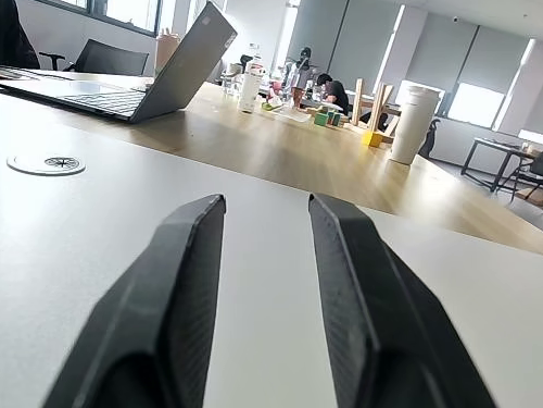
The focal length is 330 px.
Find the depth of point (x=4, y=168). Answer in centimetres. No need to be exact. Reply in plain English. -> From the lens, point (x=4, y=168) is about 28 centimetres away.
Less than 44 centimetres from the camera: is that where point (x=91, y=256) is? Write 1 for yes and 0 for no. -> 1
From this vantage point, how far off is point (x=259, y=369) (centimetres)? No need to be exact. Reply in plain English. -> Point (x=259, y=369) is at a depth of 16 centimetres.
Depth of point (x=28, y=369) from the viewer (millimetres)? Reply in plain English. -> The distance between the lens and point (x=28, y=369) is 126 millimetres.
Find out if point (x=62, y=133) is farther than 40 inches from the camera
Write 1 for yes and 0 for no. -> 0
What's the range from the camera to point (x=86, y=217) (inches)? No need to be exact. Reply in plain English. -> Relative to the camera, point (x=86, y=217) sits at a depth of 10 inches.
